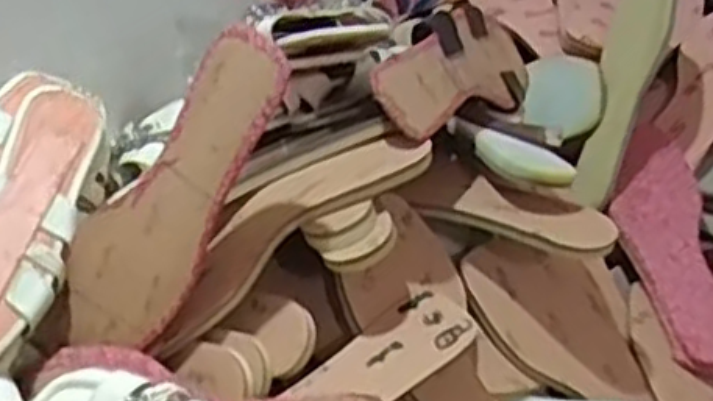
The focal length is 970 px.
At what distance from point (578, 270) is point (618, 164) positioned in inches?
4.64

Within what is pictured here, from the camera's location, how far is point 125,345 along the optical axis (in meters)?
0.613

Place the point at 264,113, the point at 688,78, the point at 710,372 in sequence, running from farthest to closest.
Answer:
the point at 688,78 > the point at 710,372 > the point at 264,113

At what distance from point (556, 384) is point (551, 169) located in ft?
0.496

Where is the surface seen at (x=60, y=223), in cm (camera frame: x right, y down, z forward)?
(-19.1, 1.5, 63.1)

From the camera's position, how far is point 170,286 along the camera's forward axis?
1.935ft

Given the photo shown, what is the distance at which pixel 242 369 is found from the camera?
1.930ft

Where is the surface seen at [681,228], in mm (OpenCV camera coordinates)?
(260, 22, 770)

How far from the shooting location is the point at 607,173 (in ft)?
2.604

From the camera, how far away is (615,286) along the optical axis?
2.424ft

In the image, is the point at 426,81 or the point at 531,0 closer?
the point at 426,81

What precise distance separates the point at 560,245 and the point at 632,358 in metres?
0.123

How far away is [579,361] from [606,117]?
22.7cm

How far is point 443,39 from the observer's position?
698mm

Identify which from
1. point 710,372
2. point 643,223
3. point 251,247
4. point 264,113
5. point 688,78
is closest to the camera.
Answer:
point 264,113

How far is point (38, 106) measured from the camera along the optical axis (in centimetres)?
66.6

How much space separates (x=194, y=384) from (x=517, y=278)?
24.0cm

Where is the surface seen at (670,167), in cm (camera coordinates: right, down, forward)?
(25.8, -2.7, 79.1)

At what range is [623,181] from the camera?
0.797 m

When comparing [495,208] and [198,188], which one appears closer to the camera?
[198,188]

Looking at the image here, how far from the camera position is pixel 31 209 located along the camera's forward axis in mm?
623

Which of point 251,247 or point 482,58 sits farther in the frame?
point 482,58

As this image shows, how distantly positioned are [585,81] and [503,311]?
23.9 cm
